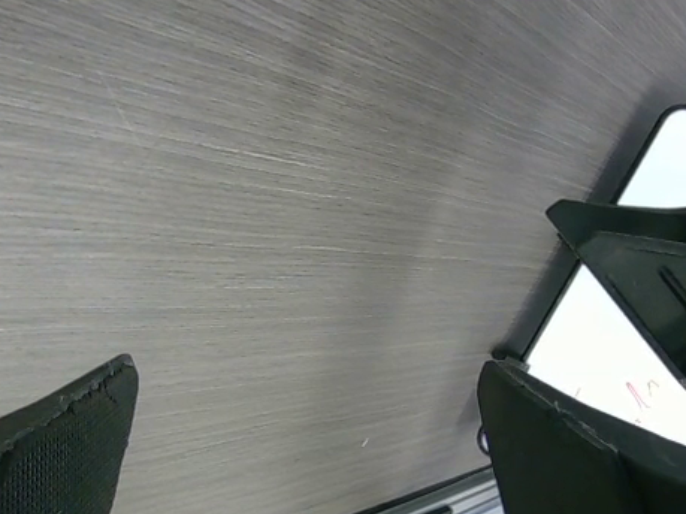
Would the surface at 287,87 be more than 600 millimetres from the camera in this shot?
No.
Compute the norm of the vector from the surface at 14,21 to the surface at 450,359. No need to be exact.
It comes to 47 centimetres.
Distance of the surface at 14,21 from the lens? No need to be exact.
Roughly 23 centimetres from the viewpoint.
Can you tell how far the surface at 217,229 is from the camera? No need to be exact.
About 33 centimetres.
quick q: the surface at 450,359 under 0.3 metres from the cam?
No.
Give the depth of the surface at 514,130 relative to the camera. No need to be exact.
Its depth is about 48 centimetres.
